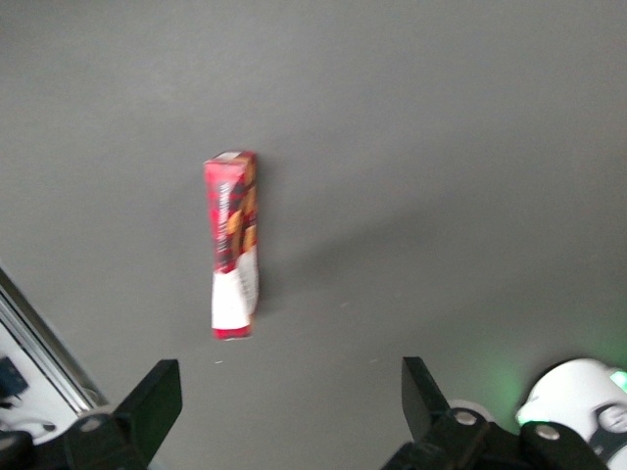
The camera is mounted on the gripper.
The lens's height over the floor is 50.6 centimetres.
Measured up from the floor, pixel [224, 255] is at 10.8 centimetres.
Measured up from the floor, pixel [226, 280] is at 10.5 centimetres.
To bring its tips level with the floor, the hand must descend 36.7 centimetres.
